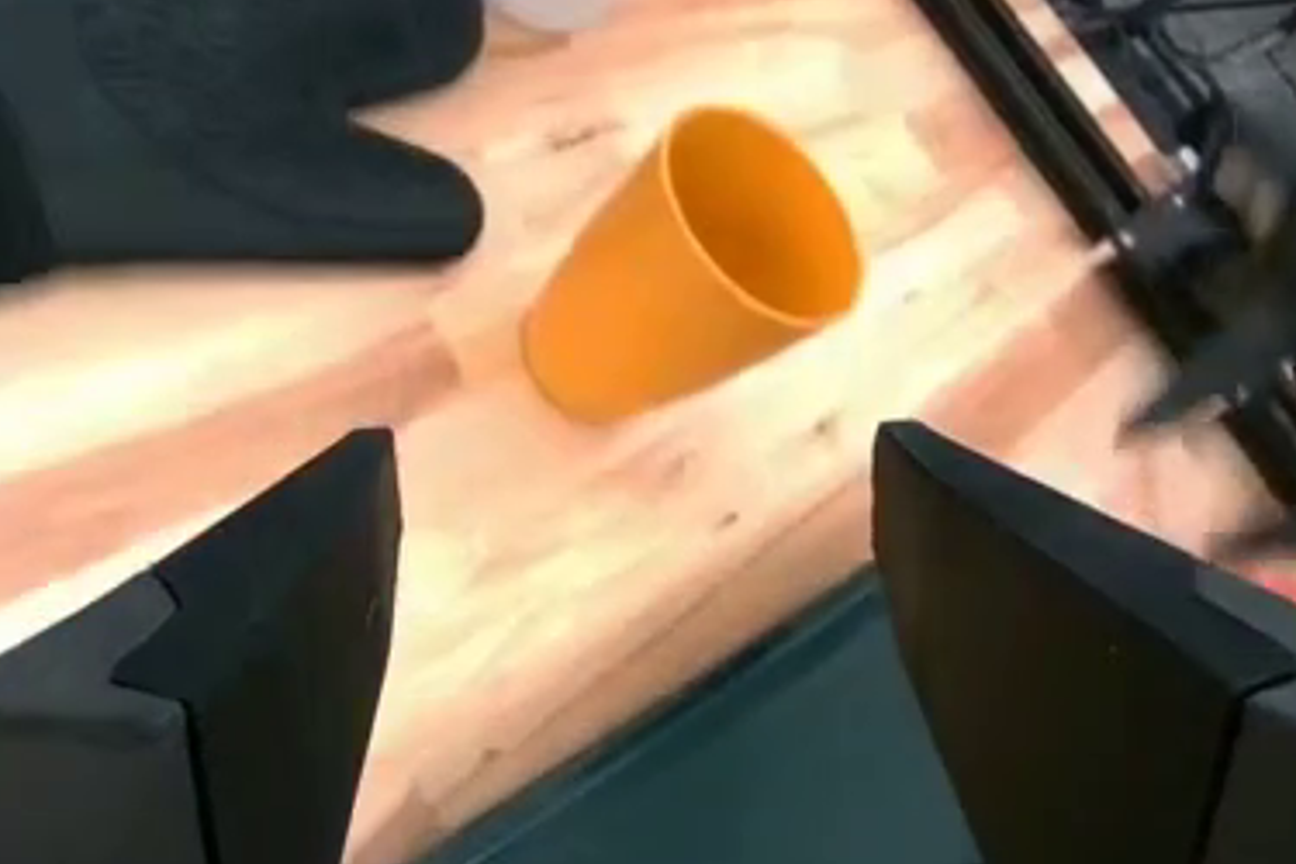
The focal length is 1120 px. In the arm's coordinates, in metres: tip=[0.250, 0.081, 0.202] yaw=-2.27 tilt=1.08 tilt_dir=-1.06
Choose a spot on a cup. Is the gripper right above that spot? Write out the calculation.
Cup: pixel (699, 271)
Where the gripper would land: (61, 821)
Error right in the picture: about 0.117 m
Error up in the picture: about 0.138 m
Picture right, in the arm's axes = (cos(yaw), sin(yaw)) = (cos(-2.27), sin(-2.27)) = (-0.644, -0.765)
Picture up, in the arm's axes = (-sin(yaw), cos(yaw)) = (0.765, -0.644)
Move = error right * picture right + error up * picture up = 0.117 * (-0.644, -0.765) + 0.138 * (0.765, -0.644) = (0.030, -0.178) m
Goal = tip + move = (0.250, 0.081) + (0.030, -0.178) = (0.280, -0.097) m
Length of the move = sqrt(0.030^2 + (-0.178)^2) = 0.181 m
Lined up (within 0.02 m)? 0.181 >= 0.02, so no
